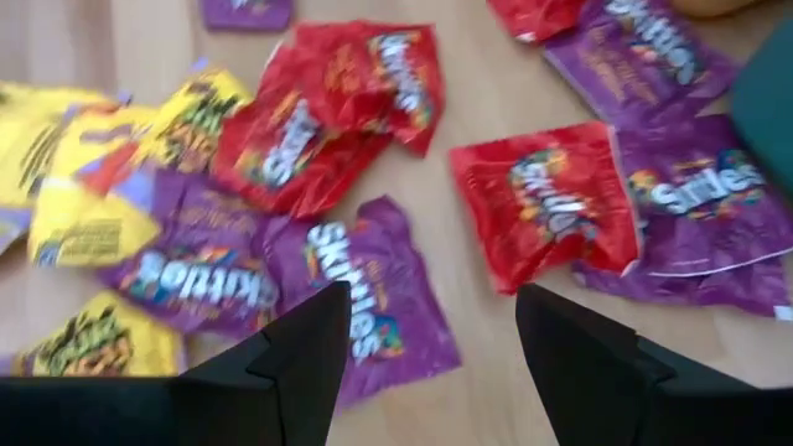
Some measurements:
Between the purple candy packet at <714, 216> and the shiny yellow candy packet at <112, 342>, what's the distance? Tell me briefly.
That's roughly 24.1 cm.

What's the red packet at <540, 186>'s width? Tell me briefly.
It measures about 6.2 cm.

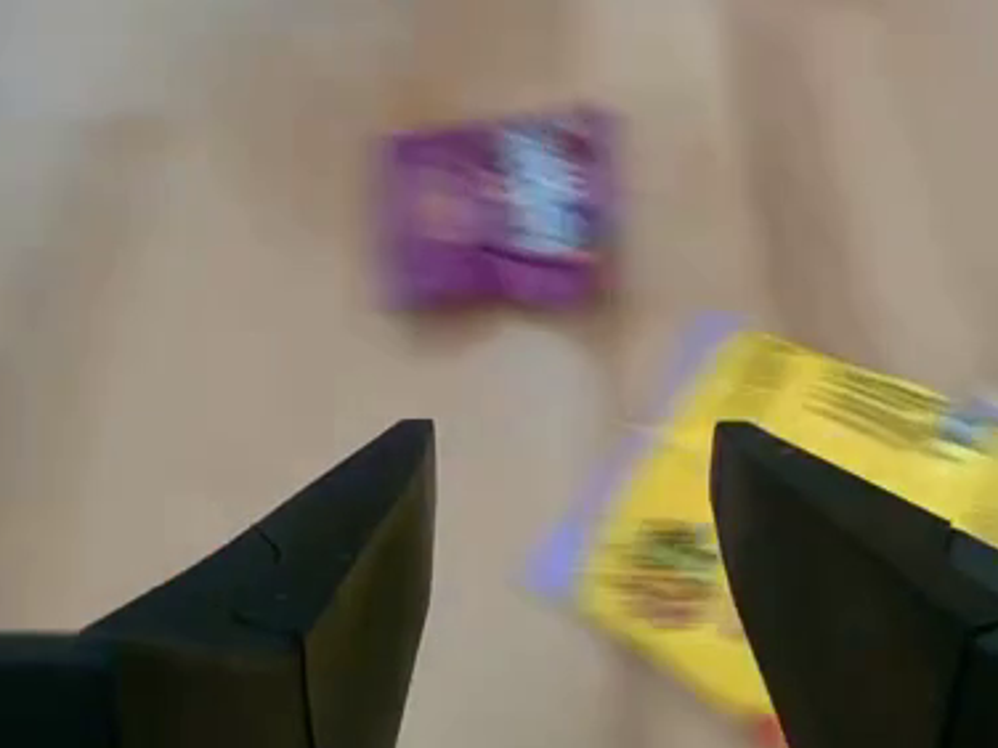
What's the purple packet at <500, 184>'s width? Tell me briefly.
It measures about 7.0 cm.

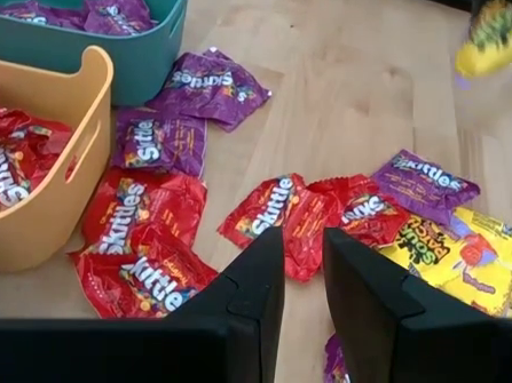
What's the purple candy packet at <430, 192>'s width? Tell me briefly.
It measures about 6.8 cm.

